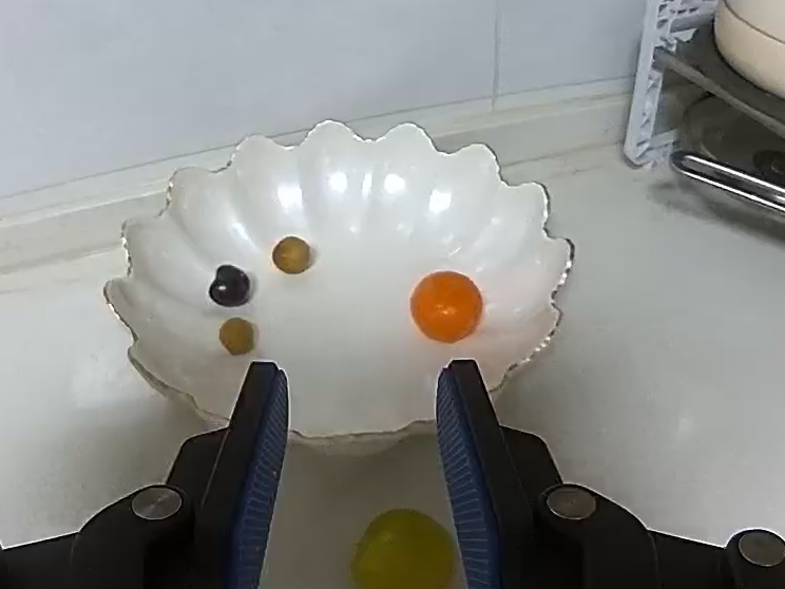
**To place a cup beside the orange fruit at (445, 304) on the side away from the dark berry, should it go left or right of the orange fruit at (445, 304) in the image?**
right

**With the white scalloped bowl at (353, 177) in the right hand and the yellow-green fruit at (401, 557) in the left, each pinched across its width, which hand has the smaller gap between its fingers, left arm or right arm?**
left arm

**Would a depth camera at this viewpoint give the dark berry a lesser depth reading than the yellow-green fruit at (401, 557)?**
no

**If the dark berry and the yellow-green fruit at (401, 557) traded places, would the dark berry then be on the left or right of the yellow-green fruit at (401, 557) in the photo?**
right

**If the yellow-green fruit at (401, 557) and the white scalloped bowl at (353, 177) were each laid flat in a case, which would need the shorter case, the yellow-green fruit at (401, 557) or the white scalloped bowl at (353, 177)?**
the yellow-green fruit

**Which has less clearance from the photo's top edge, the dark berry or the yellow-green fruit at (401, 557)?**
the dark berry

